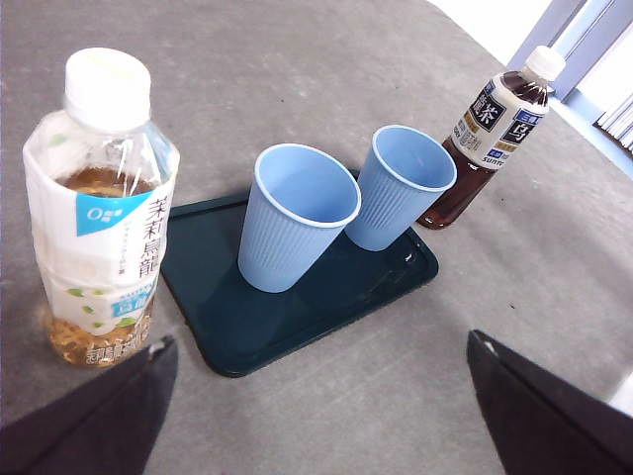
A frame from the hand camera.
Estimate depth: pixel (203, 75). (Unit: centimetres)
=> Around 54.7 cm.
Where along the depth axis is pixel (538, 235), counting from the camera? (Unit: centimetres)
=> Around 59.9 cm.
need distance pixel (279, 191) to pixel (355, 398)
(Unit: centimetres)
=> Around 17.8 cm.
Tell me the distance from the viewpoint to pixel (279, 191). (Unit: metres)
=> Around 0.370 m.
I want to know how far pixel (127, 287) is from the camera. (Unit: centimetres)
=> Around 24.2 cm.
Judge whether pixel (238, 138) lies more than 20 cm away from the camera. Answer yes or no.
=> Yes.
